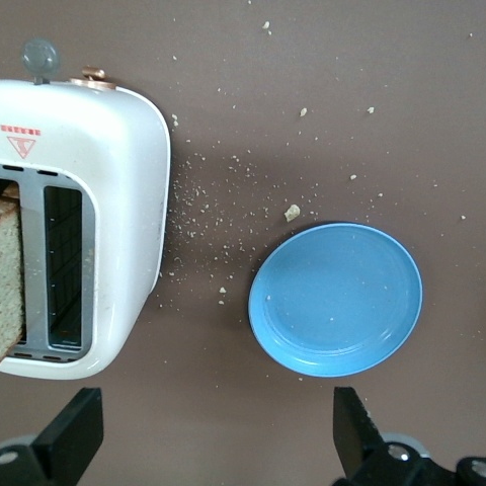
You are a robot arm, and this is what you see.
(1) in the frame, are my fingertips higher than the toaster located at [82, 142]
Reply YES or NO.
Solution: NO.
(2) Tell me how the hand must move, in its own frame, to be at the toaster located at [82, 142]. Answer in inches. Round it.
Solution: You'd move 4 in to the left, 5 in up and 4 in forward.
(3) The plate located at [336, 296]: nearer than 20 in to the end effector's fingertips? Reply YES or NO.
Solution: YES
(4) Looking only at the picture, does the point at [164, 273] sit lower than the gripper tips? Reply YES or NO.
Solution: NO.
